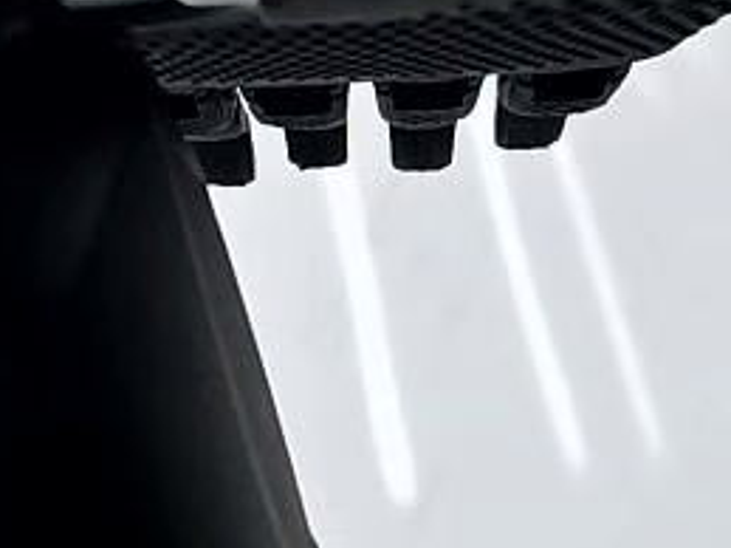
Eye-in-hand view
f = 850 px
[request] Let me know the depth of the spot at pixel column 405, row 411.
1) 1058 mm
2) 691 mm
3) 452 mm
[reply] 2
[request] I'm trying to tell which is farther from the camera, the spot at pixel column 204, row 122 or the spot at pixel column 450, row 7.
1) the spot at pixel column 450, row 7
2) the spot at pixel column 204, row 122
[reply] 2
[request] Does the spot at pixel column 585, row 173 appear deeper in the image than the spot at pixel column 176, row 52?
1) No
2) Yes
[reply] 2
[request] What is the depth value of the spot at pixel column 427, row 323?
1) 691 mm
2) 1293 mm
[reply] 1
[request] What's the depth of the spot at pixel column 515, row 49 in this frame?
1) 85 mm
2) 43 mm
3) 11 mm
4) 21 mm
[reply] 1
